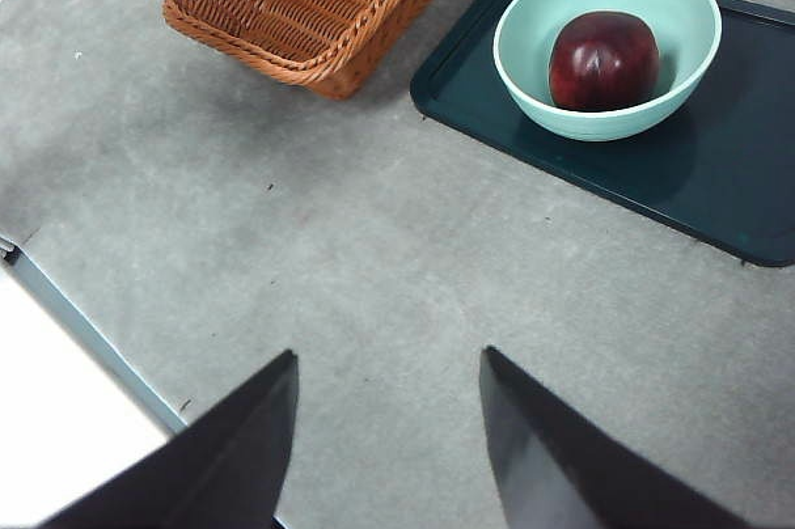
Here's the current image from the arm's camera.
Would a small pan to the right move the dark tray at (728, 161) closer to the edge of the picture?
No.
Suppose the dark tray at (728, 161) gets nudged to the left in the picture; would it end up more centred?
Yes.
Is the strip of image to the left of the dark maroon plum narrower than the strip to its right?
No.
